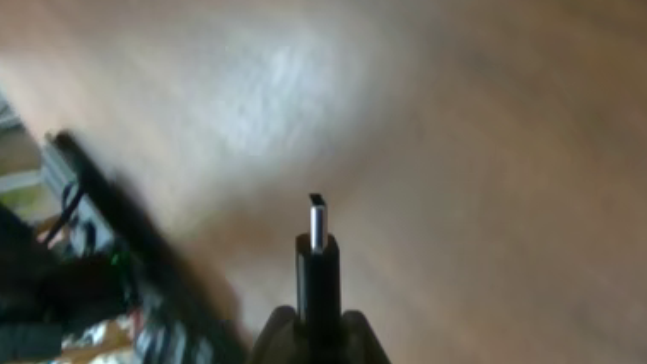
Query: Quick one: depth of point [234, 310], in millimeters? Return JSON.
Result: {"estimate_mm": 423}
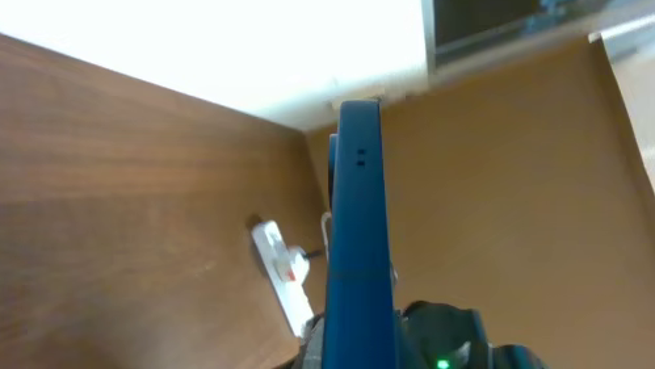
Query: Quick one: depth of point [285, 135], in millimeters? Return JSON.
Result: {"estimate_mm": 1035}
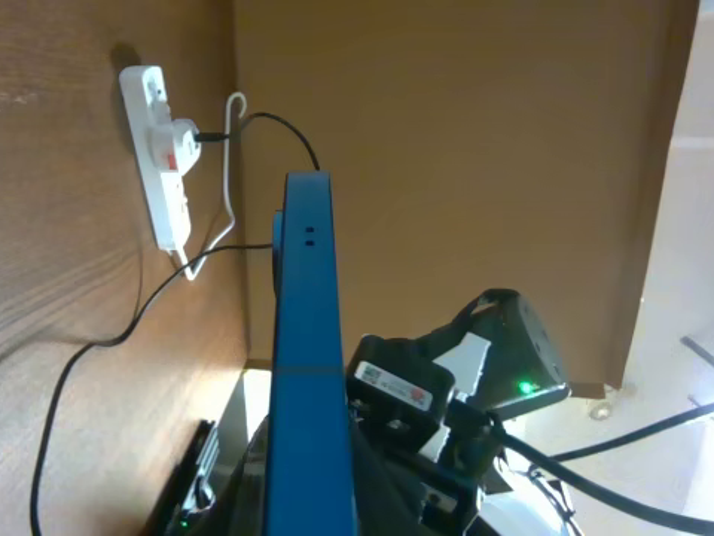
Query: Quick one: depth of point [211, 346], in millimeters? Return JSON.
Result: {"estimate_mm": 779}
